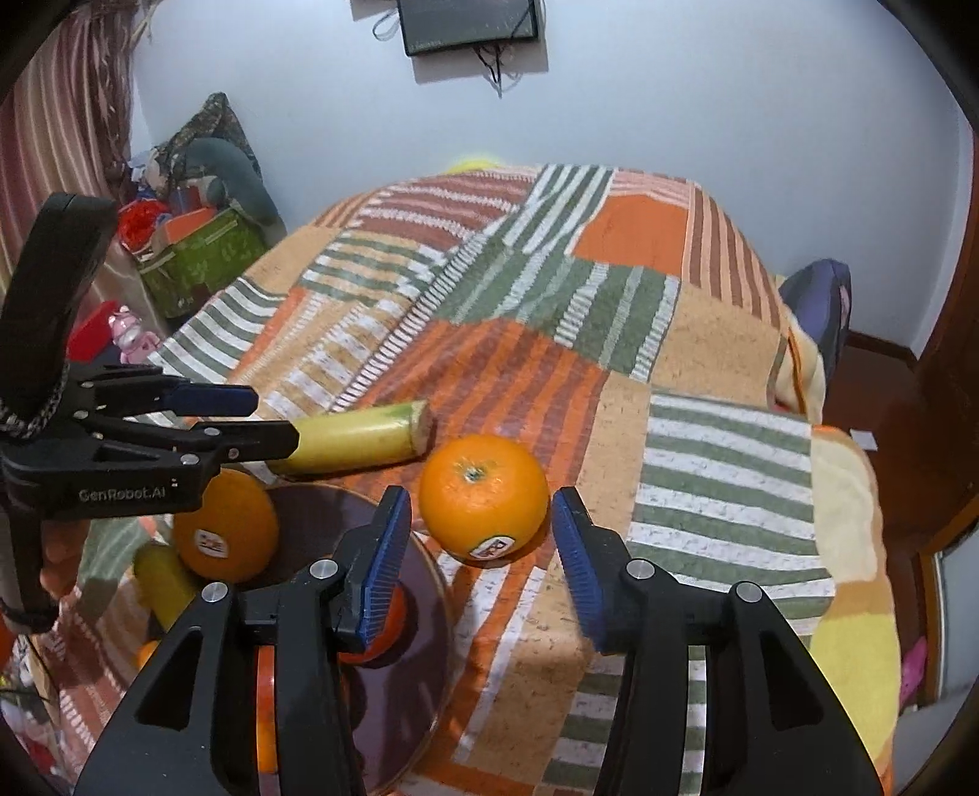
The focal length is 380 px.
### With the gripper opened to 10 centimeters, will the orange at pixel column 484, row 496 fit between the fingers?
Yes

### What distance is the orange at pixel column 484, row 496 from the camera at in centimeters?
Around 16.1 centimeters

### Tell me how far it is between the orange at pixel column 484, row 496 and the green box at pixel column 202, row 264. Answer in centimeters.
Around 148.5 centimeters

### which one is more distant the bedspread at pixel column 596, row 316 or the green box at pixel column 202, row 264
The green box

